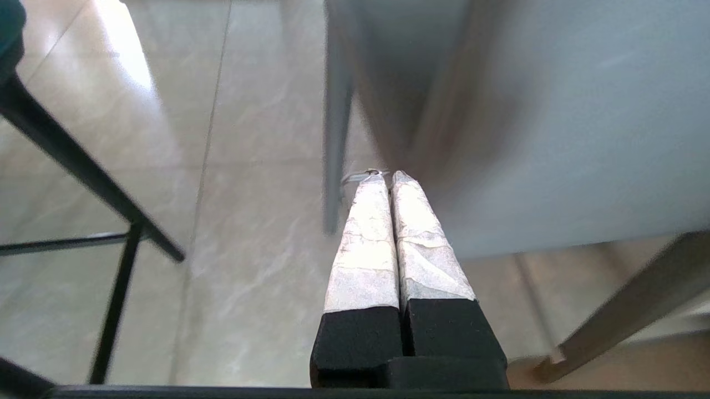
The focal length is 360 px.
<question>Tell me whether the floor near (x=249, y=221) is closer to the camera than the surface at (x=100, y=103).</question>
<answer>Yep.</answer>
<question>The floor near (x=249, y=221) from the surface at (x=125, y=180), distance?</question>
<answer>Approx. 36.8 cm.</answer>
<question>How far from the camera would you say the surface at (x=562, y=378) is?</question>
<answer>Approx. 73.2 cm.</answer>
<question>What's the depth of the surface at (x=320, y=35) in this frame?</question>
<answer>Approx. 151.1 cm.</answer>
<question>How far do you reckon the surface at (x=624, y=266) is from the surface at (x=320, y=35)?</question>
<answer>Approx. 134.5 cm.</answer>
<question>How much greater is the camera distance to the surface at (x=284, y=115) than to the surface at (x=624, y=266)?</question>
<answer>Approx. 26.7 cm.</answer>
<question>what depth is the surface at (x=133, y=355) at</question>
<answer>Approx. 68.7 cm.</answer>
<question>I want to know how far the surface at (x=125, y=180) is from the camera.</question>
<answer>Approx. 95.0 cm.</answer>
